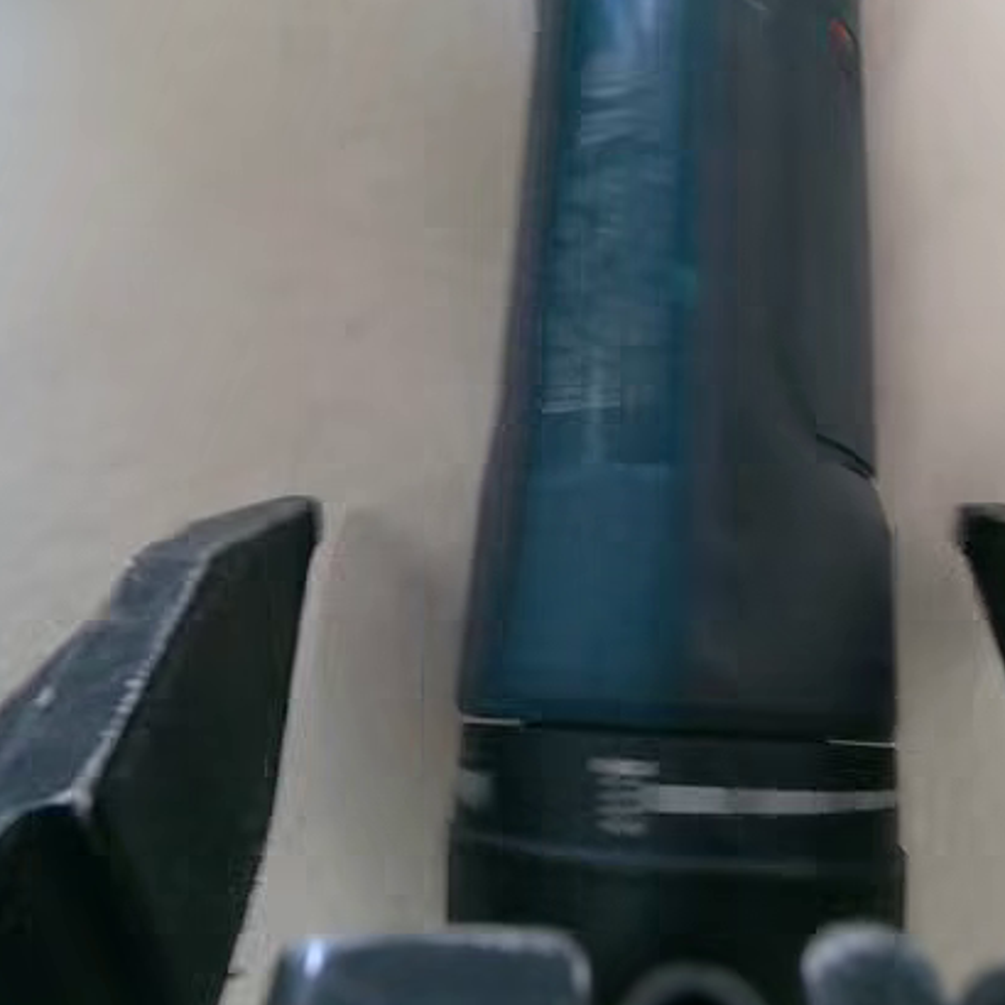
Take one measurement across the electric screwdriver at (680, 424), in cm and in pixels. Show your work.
True size ~ 3.5 cm
Endpoints: (496, 424), (873, 424)
Size in the image = 873 - 496 = 377 px
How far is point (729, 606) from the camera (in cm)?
7.5
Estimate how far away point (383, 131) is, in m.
0.128
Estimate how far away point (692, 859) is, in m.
0.072
